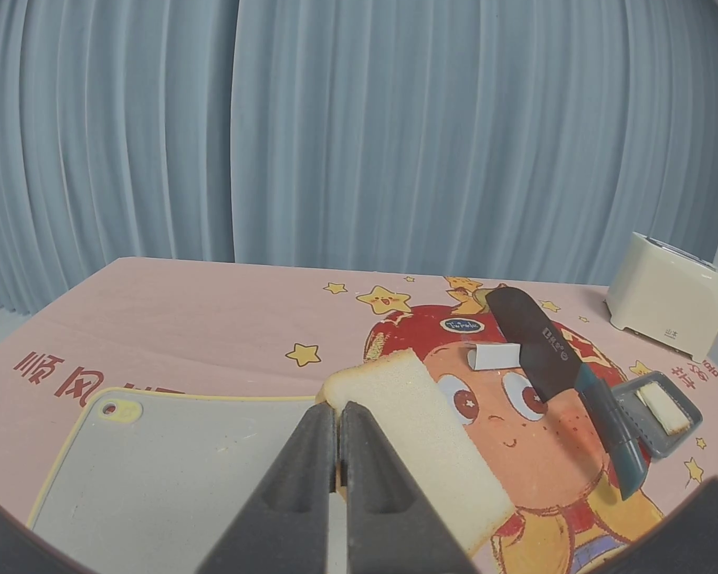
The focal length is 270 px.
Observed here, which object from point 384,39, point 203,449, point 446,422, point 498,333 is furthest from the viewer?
point 384,39

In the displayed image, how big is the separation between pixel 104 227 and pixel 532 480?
1.494 m

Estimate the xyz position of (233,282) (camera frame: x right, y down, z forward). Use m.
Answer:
(-0.202, -0.006, 0.415)

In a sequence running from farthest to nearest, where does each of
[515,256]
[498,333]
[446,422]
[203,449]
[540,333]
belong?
[515,256]
[498,333]
[540,333]
[203,449]
[446,422]

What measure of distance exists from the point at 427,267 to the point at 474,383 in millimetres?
810

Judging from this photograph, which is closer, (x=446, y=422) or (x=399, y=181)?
(x=446, y=422)

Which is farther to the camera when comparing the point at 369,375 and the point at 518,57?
the point at 518,57

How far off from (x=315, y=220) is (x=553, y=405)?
0.873 meters

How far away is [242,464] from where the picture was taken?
17.0cm

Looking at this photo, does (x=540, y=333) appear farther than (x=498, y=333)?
No

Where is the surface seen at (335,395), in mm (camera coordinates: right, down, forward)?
(-7, 37, 89)

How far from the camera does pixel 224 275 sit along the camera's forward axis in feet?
1.419

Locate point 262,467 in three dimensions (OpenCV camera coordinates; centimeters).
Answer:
(-6.6, 13.2, 17.1)

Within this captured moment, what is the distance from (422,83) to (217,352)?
0.939 m

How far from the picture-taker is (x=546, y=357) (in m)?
0.257

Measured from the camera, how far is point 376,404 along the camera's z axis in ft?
0.294

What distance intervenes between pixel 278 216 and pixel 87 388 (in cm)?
82.2

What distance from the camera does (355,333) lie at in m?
0.335

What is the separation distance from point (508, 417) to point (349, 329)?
0.664 ft

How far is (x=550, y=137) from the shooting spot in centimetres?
85.8

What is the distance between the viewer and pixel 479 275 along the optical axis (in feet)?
3.584

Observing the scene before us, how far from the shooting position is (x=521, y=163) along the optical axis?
34.32 inches

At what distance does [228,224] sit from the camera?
0.923 metres
